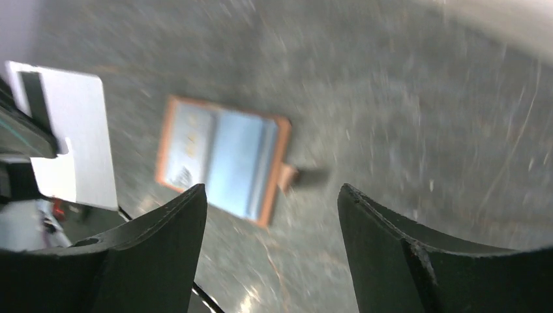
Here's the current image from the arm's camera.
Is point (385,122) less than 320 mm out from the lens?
Yes.

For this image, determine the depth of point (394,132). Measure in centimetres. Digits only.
21.5

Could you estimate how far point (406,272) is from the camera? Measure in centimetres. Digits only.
7.2

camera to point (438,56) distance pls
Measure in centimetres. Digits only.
20.0

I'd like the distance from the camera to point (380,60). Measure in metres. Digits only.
0.219

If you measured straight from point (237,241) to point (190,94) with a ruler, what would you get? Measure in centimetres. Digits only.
17.2

